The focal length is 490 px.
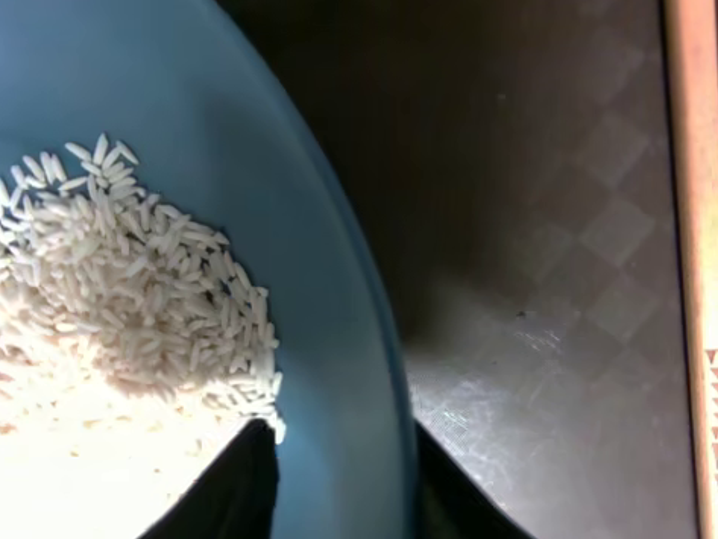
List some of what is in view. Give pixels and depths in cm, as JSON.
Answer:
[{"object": "chopstick", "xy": [695, 223], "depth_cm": 10.7}, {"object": "dark-blue plate", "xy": [141, 87], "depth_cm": 9.6}, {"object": "brown tray", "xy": [551, 223], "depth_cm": 11.0}]

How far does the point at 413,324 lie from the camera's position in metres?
0.114

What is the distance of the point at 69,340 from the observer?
10.9cm

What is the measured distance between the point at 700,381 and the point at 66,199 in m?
0.148

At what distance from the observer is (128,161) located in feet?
0.336

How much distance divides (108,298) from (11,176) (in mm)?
34

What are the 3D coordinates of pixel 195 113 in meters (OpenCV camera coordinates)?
(-0.033, -0.031, 0.096)

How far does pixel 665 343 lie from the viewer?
0.378 feet

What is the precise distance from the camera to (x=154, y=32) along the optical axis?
3.57 inches

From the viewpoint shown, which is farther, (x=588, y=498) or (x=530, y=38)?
(x=588, y=498)

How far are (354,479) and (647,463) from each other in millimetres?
73

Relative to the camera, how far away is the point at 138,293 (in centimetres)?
10.6

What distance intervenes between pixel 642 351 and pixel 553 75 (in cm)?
6.5

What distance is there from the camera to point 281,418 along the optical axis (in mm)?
110

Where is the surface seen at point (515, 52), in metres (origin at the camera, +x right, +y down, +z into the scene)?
(0.032, -0.045, 0.103)

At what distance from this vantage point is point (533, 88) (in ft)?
0.343
